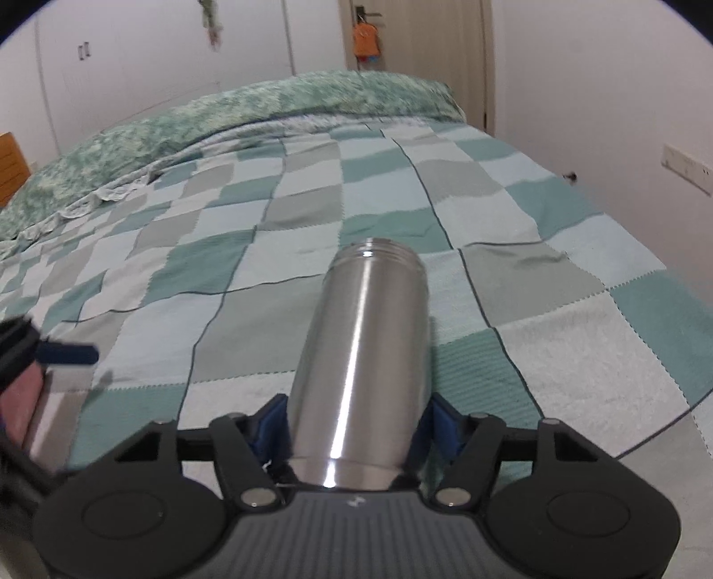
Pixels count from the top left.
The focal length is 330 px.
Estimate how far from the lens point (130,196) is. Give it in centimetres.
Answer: 58.0
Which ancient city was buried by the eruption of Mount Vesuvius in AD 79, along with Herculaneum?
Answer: Pompeii
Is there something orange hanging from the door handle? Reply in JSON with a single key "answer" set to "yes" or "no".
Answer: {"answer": "yes"}
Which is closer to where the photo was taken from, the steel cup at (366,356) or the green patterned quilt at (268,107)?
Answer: steel cup
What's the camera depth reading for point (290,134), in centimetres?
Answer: 64.6
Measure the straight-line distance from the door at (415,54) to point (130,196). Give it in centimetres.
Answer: 178.7
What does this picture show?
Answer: A black gripper holding a shiny metal cylinder in front of a bed with a green, grey and white checked cover.
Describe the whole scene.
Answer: A black gripper holds a shiny metal cylinder, which looks like a steel cup or flask, over a bed with a patchwork cover in green, grey and white. Folded bedding with a green pattern lies along the far side of the bed. Behind it are white cabinets, a light brown door with something orange hanging from its handle, and a pale wall with a socket or switch plate.
